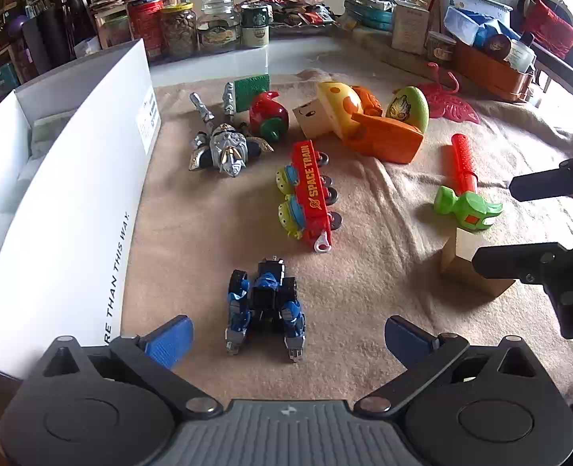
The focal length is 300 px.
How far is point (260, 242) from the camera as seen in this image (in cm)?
21.8

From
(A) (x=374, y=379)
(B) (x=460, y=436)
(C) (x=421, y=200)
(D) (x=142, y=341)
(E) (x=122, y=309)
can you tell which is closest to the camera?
(B) (x=460, y=436)

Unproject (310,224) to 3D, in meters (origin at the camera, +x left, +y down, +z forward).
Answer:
(-0.016, -0.006, 0.205)

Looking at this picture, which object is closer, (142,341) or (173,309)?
(142,341)

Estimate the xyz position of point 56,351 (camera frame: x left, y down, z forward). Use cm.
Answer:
(7.5, 3.7, 6.8)

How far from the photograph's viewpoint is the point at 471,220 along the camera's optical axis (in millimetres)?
225

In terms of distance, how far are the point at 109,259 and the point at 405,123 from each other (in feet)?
0.958

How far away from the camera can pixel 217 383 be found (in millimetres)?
155

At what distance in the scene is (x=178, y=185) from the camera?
25.6 cm

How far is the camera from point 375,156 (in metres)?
0.276

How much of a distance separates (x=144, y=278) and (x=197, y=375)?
0.083 meters

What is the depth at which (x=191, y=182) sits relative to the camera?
0.845ft

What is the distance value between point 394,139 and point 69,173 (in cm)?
26.2

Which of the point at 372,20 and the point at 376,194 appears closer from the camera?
the point at 376,194

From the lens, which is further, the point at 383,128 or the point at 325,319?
the point at 383,128

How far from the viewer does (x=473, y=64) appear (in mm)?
396

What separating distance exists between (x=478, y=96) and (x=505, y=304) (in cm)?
41.1

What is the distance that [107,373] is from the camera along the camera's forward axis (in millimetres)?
77

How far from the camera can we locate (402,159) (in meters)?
0.274

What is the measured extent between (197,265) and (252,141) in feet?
0.424

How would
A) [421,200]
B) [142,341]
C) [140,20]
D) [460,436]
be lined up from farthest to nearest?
[140,20] > [421,200] > [142,341] > [460,436]

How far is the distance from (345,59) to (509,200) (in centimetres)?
39.3

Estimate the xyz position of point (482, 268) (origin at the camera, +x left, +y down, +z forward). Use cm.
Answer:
(-10.2, 1.7, 13.0)
